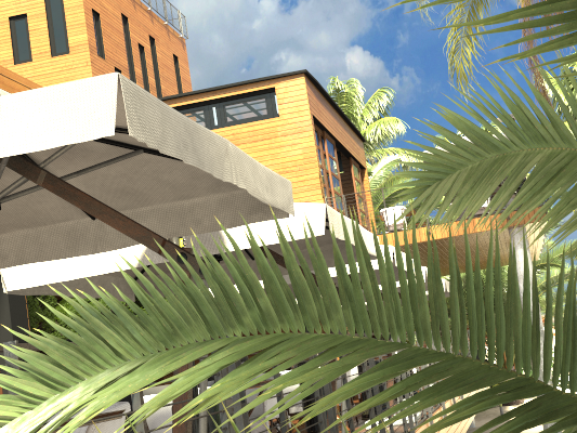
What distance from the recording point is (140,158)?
17.1 feet

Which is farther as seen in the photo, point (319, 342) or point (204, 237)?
point (204, 237)

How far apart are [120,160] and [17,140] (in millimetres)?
1731

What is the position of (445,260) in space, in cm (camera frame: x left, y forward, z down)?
(-425, 2572, 119)

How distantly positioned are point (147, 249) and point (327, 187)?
613 inches

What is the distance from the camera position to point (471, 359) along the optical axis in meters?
1.74

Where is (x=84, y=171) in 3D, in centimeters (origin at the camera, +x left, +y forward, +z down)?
(100, 493, -22)

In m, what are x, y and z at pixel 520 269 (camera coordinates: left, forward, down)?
(-4.96, 20.18, 1.12)

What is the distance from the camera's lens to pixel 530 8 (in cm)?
132

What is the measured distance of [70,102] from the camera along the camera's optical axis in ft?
10.8

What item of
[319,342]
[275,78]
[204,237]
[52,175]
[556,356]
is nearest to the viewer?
[556,356]

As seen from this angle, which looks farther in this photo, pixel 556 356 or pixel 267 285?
pixel 267 285

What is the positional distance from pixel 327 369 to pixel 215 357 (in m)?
0.26

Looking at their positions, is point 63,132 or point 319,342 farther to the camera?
point 63,132

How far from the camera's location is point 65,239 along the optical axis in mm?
5850

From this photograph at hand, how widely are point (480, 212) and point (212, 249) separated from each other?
16122mm

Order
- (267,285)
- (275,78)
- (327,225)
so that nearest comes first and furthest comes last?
(267,285) < (327,225) < (275,78)

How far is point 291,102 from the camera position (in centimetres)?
2112

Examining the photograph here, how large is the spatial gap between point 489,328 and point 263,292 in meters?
0.48

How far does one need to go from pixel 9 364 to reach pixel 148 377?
0.57m

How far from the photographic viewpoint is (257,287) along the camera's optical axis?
2.01 meters

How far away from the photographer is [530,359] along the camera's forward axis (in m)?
1.70

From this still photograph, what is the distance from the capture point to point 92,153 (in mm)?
5149
